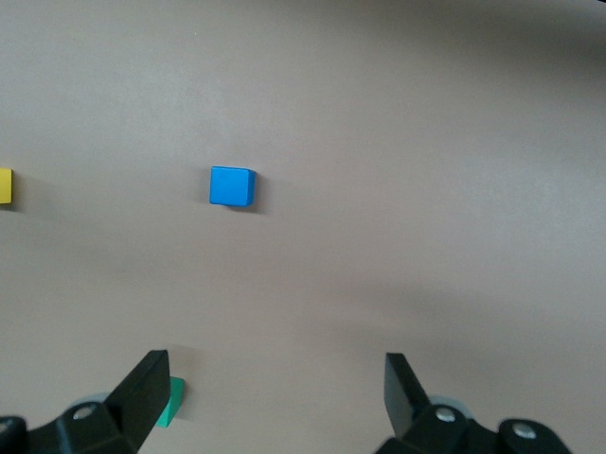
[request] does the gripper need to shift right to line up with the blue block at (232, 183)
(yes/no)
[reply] no
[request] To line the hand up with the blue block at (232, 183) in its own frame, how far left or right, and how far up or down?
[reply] left 3.2in, then up 3.2in
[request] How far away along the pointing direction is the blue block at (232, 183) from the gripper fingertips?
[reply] 12.6in
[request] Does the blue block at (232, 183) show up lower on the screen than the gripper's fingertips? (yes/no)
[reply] no
